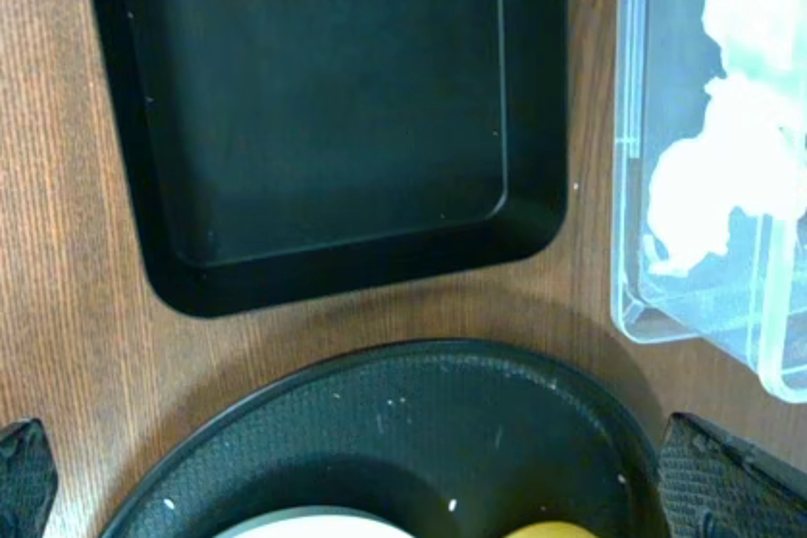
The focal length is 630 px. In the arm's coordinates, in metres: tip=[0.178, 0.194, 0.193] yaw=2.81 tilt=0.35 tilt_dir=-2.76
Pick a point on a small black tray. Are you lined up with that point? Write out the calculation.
Small black tray: at (332, 12)
Going straight down, the gripper lands at: (243, 201)
Offset right in the picture: about 0.042 m
Offset up in the picture: about 0.084 m
Picture right, in the arm's axes = (cos(yaw), sin(yaw)) = (cos(2.81), sin(2.81)) = (-0.946, 0.326)
Picture up, in the arm's axes = (-sin(yaw), cos(yaw)) = (-0.326, -0.946)
Move = offset right * picture right + offset up * picture up = 0.042 * (-0.946, 0.326) + 0.084 * (-0.326, -0.946) = (-0.067, -0.066) m
New position = tip + move = (0.178, 0.194) + (-0.067, -0.066) = (0.111, 0.128) m
Distance to move = sqrt((-0.067)^2 + (-0.066)^2) = 0.094 m
Lined up (within 0.02 m)? 0.094 >= 0.02, so no
